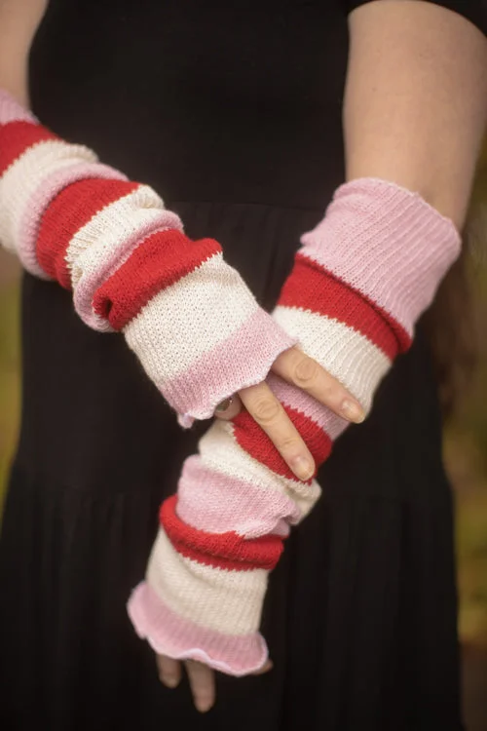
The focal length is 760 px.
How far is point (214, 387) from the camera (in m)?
0.468
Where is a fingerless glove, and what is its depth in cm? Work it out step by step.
Position in the image: (245, 467)
Edge pixels: (168, 654), (409, 194)
Size in pixels = sqrt((409 - 168)**2 + (654 - 194)**2) = 519 px
True size ~ 34.0 cm
Distance from the camera = focal length * true size / size in pixels = 760 * 34.0 / 519 = 49.8 cm
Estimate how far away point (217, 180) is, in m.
0.556
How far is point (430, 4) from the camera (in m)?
0.502
